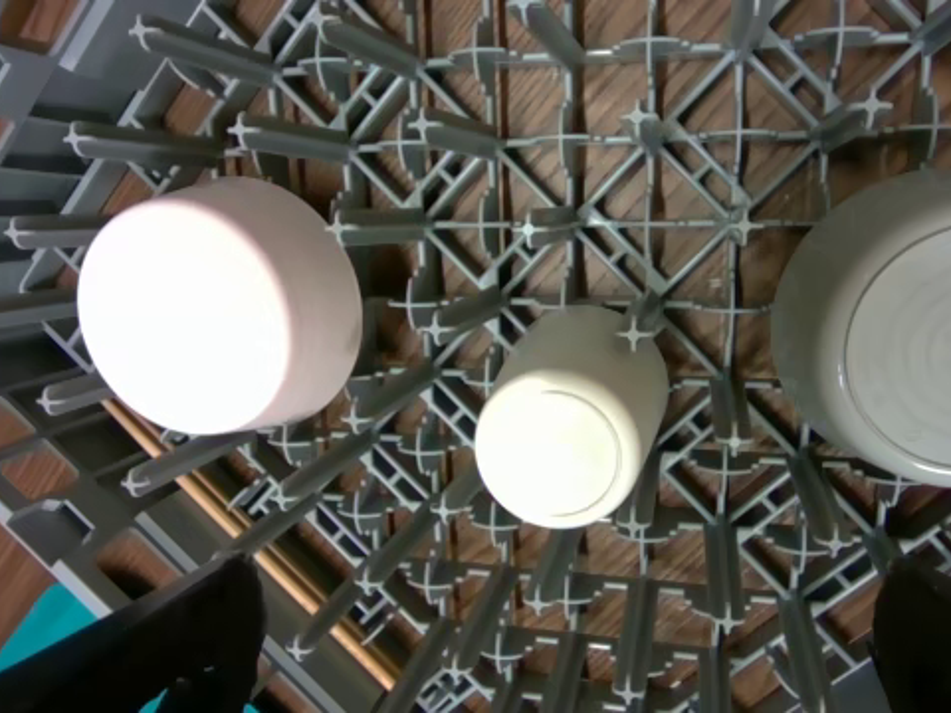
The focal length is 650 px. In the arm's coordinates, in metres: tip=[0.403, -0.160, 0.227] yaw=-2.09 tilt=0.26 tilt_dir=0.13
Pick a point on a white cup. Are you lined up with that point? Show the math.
White cup: pixel (218, 280)
Where the gripper would land: (633, 367)
Gap right in the image ~ -0.164 m
Gap up in the image ~ 0.029 m
Image right, in the arm's axes = (cos(yaw), sin(yaw)) = (cos(-2.09), sin(-2.09)) = (-0.496, -0.868)
Image up, in the arm's axes = (-sin(yaw), cos(yaw)) = (0.868, -0.496)
Move = gap right * image right + gap up * image up = -0.164 * (-0.496, -0.868) + 0.029 * (0.868, -0.496) = (0.107, 0.128) m
Goal = tip + move = (0.403, -0.160) + (0.107, 0.128) = (0.510, -0.032) m
Length of the move = sqrt(0.107**2 + 0.128**2) = 0.167 m
Lined up (within 0.02 m)? 0.167 >= 0.02, so no
